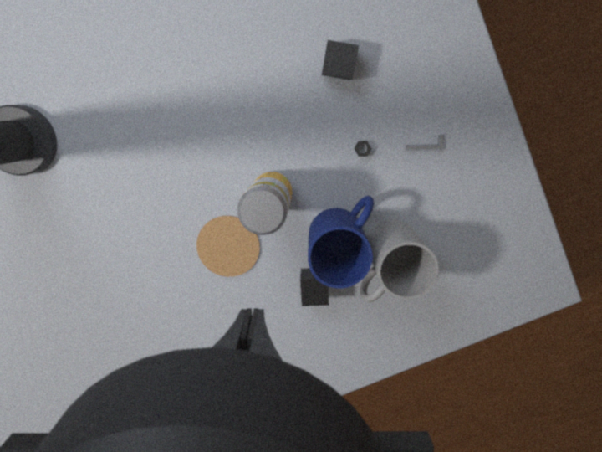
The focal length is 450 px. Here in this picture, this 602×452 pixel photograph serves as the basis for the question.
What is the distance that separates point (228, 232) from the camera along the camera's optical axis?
614mm

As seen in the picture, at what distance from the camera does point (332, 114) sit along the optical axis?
577mm

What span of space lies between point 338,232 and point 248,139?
0.171 m

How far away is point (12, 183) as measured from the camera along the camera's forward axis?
610mm

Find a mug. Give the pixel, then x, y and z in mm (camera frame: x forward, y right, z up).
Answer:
(340, 247), at (616, 54, -29)

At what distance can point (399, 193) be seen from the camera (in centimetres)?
60.0

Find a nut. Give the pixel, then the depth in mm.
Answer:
(368, 148), 576 mm

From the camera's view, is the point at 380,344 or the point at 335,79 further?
the point at 380,344

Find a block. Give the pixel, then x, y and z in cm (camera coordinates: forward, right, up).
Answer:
(313,290), at (58.8, 1.6, -8.3)

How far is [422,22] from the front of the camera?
21.58 inches

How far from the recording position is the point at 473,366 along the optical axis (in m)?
1.510

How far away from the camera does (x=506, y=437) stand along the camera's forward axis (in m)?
1.574

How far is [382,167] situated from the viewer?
1.943 feet

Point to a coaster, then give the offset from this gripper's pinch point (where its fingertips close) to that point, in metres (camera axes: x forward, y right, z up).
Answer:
(227,246), offset (0.439, -0.081, 0.008)

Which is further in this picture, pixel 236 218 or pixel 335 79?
pixel 236 218

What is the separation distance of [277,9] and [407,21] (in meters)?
0.159

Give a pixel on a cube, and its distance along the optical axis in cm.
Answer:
(339, 59), 52.6 cm

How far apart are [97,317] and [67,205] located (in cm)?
16.7

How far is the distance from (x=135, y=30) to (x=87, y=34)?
60mm

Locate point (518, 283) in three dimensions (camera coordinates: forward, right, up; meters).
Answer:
(0.626, 0.302, -0.079)

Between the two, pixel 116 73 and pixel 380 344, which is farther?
pixel 380 344

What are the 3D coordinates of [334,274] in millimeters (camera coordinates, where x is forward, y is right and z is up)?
(558, 41, -60)

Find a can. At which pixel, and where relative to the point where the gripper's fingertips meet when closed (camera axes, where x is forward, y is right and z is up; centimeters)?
[265,203], offset (29.1, -1.8, 6.0)
